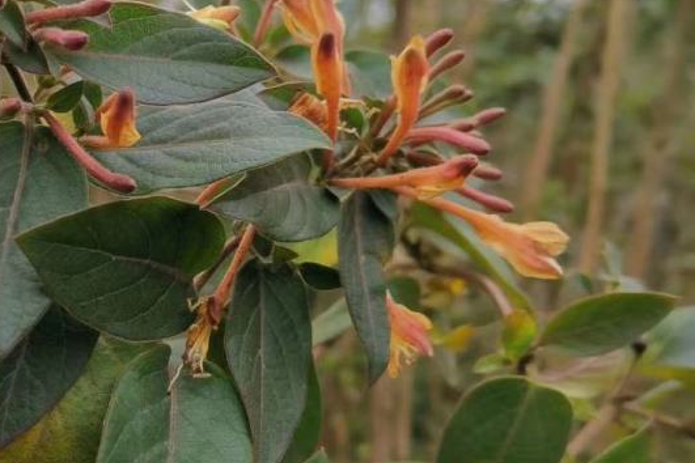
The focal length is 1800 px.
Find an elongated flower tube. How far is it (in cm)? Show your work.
Pixel: (513, 240)
Opposite edges: (428, 200), (560, 266)
Span in pixels = √((560 - 428)² + (266 - 200)²) = 148 px
Actual span ≈ 3.0 cm
Distance from the camera = focal length · actual span / span in pixels = 1800 · 3.0 / 148 = 36.5 cm
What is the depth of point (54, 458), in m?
0.340
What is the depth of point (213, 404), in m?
0.325
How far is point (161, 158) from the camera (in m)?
0.318
